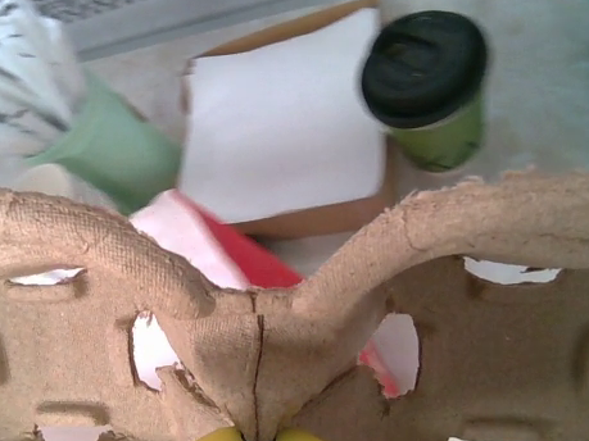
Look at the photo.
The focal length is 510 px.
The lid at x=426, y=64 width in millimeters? Approx. 83 millimetres
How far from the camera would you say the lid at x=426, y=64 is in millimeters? Approx. 331 millimetres
